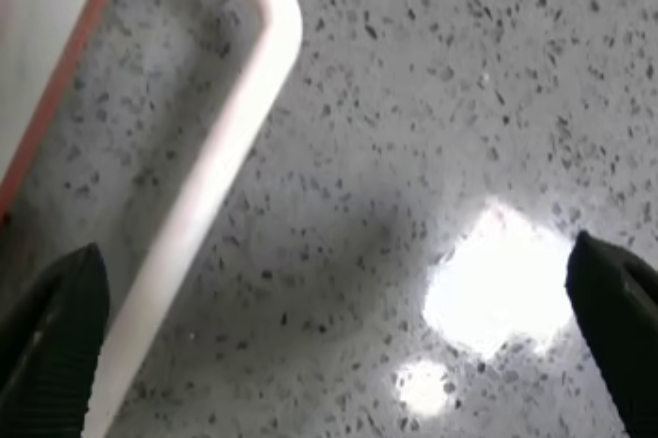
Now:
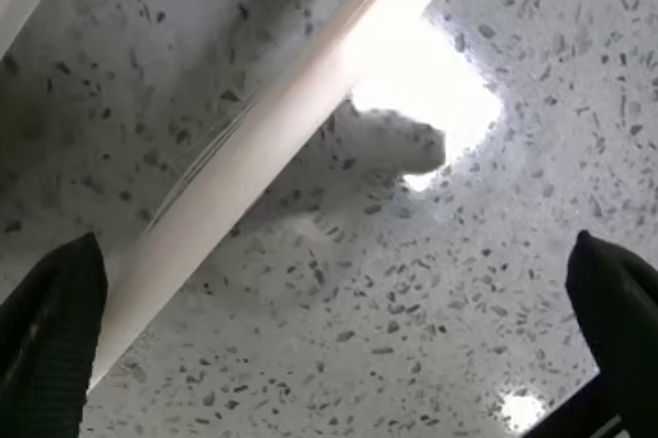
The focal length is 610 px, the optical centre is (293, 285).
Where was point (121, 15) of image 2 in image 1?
[552, 397]
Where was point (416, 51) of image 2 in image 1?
out of view
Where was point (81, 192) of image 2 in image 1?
out of view
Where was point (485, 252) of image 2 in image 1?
out of view
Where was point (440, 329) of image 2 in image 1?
out of view
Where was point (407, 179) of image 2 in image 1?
out of view
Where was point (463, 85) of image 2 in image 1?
out of view
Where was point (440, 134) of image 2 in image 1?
out of view
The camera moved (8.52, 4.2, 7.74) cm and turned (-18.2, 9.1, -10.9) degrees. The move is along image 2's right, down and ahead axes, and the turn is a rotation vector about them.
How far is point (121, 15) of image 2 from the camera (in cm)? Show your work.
In image 1: (552, 397)
Lens distortion: small
With the camera's turn undone = (552, 397) rotated by (18.2, -9.1, 10.9) degrees = (435, 237)
Parallax in x = 435 - 121 = 314 px
Pixels from centre = 435 - 293 = 142 px
Depth = (focal length * move right - pixels from centre * move ahead) / parallax = (610 * 8.52 - 142 * 7.74) / 314 = (5197.2 - 1099.08) / 314 = 4098.12 / 314 = 13.1 cm
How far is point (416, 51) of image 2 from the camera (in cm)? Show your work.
In image 1: out of view, so can't triangulate
Depth ≈ 14.2 cm
